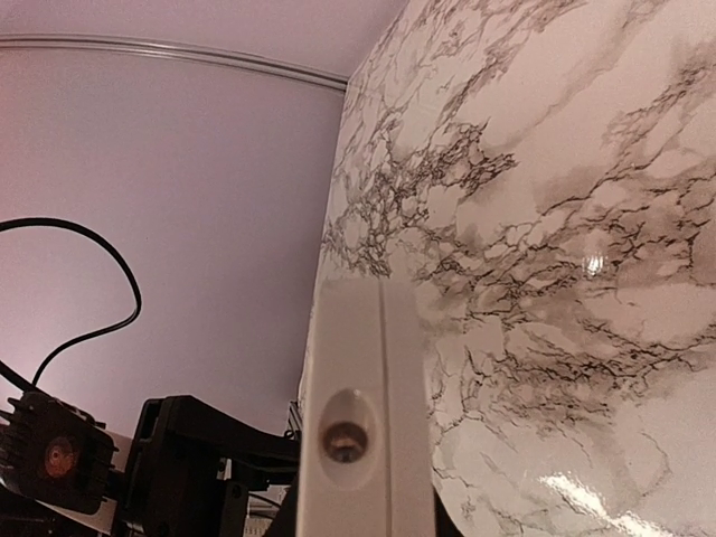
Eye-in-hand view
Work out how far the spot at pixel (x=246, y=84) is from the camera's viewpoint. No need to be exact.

Approx. 31 in

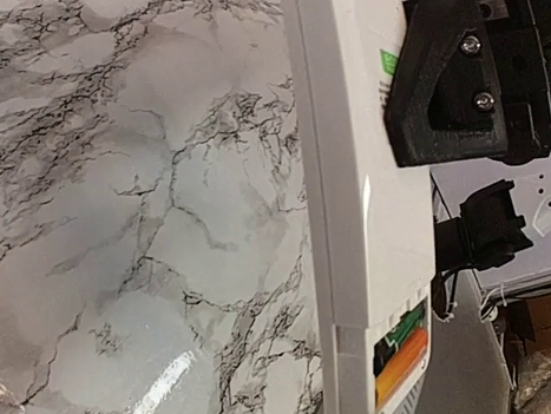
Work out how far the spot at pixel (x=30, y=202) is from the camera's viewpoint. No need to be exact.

Approx. 7 in

